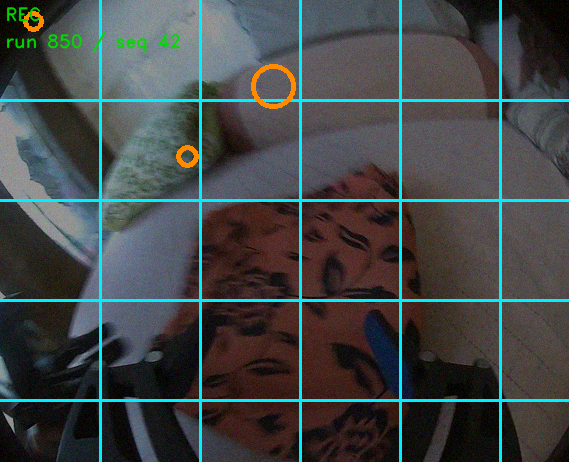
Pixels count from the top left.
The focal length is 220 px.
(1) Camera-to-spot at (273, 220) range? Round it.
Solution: 31 cm
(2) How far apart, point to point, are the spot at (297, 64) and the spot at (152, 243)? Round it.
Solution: 57 cm
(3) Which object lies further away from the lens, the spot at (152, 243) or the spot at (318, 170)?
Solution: the spot at (152, 243)
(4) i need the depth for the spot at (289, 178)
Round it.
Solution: 39 cm
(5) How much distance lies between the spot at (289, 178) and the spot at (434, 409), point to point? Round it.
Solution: 40 cm
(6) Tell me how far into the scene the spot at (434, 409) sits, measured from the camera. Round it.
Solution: 4 cm
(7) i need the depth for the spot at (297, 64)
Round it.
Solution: 40 cm
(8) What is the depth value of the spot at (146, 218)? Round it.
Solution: 56 cm
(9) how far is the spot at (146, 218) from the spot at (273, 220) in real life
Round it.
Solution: 47 cm
